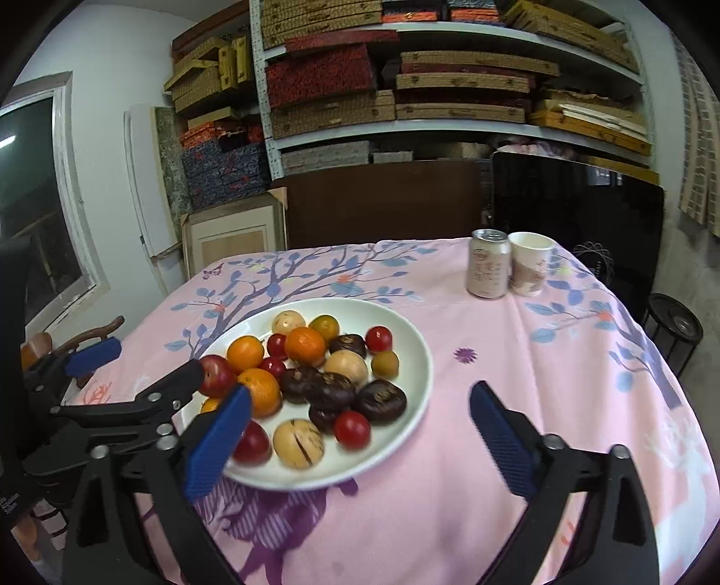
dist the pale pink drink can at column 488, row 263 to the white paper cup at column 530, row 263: 7 cm
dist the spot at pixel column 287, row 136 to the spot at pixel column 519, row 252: 108 cm
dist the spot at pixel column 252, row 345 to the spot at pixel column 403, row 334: 16 cm
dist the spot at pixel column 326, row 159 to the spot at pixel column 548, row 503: 126 cm
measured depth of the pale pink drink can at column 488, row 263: 35 cm
